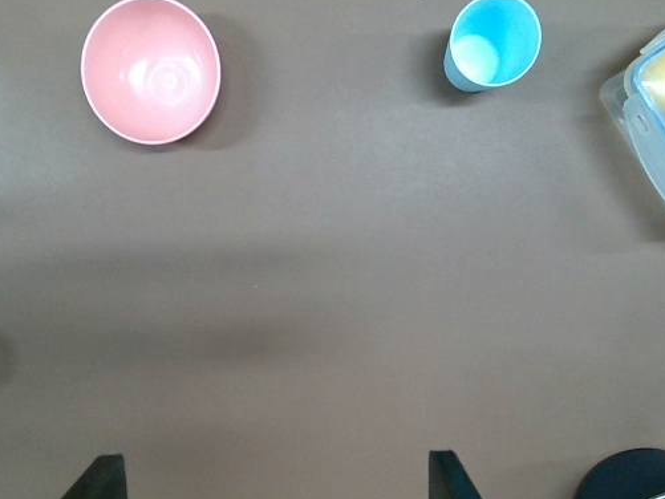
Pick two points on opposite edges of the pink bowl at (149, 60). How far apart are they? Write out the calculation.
Physical size ~ 13.1 cm
Opposite edges: (81, 69), (219, 69)
Size in the image = 219 - 81 = 138 px
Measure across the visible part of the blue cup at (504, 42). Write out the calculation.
Physical size ~ 8.6 cm
Opposite edges: (449, 42), (540, 42)
Size in the image = 540 - 449 = 91 px
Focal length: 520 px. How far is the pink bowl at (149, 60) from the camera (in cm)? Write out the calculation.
Distance from the camera = focal length * physical size / size in the image = 520 * 13.1 / 138 = 49.4 cm
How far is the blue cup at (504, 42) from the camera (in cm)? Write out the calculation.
Distance from the camera = focal length * physical size / size in the image = 520 * 8.6 / 91 = 49.1 cm
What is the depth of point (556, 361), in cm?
55.7
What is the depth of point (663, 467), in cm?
53.1
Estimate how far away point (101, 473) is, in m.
0.134
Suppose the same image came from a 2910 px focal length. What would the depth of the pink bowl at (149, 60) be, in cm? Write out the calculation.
Distance from the camera = focal length * physical size / size in the image = 2910 * 13.1 / 138 = 276.2 cm
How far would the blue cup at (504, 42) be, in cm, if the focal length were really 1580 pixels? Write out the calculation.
Distance from the camera = focal length * physical size / size in the image = 1580 * 8.6 / 91 = 149.3 cm
